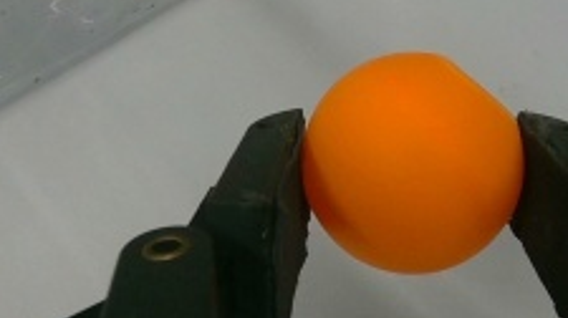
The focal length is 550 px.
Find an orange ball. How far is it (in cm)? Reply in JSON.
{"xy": [412, 142], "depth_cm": 7.4}
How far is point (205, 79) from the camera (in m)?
0.189
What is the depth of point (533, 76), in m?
0.191
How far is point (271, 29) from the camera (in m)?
0.199
